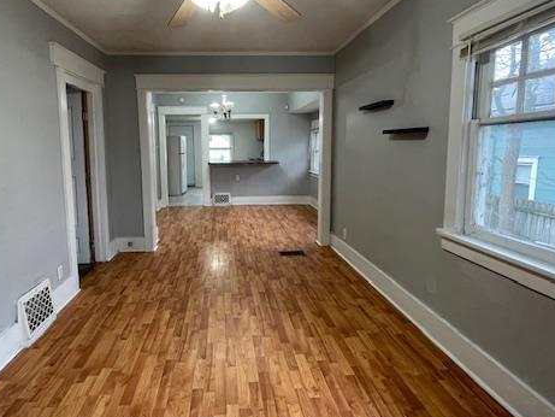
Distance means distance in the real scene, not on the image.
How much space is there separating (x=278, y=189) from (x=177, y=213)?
2.40m

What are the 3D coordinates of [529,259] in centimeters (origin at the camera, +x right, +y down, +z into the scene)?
(117, 23, 167)

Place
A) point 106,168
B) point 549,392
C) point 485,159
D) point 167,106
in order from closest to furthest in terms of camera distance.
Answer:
1. point 549,392
2. point 485,159
3. point 106,168
4. point 167,106

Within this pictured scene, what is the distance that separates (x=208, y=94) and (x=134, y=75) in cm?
318

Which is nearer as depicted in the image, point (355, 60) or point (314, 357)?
point (314, 357)

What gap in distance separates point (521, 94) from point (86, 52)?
3.57m

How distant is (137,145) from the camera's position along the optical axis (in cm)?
369

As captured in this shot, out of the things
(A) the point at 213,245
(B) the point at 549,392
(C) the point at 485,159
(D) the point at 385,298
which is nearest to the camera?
(B) the point at 549,392

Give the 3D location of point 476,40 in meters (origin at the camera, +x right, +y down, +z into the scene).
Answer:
(1.08, -0.94, 1.80)

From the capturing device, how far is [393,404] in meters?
1.78

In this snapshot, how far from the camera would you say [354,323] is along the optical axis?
2.51 m

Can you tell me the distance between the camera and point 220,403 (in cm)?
168

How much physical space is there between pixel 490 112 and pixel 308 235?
10.5 feet

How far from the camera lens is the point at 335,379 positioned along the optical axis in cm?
192

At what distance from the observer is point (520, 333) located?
1717 mm

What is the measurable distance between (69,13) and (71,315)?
2517mm

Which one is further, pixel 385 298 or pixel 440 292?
pixel 385 298

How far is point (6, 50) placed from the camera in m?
1.74

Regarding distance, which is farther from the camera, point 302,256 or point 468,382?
point 302,256

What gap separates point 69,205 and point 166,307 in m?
1.27

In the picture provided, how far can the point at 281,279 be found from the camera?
10.7 ft

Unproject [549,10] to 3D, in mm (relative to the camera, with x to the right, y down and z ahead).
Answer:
(1166, -870, 1454)

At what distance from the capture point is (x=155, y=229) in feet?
13.2
